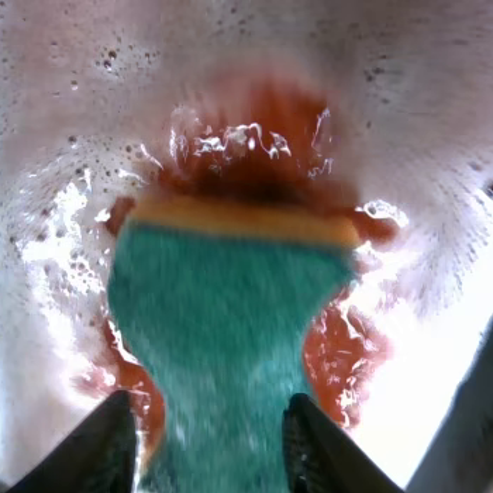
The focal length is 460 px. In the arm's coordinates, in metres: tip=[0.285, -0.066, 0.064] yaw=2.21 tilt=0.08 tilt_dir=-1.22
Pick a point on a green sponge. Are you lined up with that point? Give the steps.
Green sponge: pixel (228, 272)
Where the gripper would land: (217, 317)
Offset right in the picture ≈ 0.003 m
Offset up in the picture ≈ 0.014 m
Picture right, in the arm's axes = (cos(yaw), sin(yaw)) = (cos(2.21), sin(2.21)) = (-0.597, 0.803)
Picture up, in the arm's axes = (-sin(yaw), cos(yaw)) = (-0.803, -0.597)
Move = offset right × picture right + offset up × picture up = 0.003 × (-0.597, 0.803) + 0.014 × (-0.803, -0.597) = (-0.013, -0.006) m
Goal = tip + move = (0.285, -0.066) + (-0.013, -0.006) = (0.272, -0.072) m
Length of the move = √((-0.013)² + (-0.006)²) = 0.014 m
Lined up (within 0.02 m)? 0.014 < 0.02, so yes
